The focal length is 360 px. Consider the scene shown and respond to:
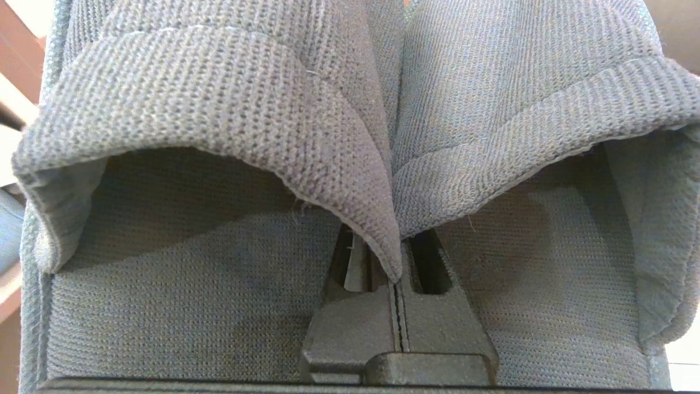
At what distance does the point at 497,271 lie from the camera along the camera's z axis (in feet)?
0.470

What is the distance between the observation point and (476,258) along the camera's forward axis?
0.478ft

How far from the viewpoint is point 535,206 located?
0.153 metres
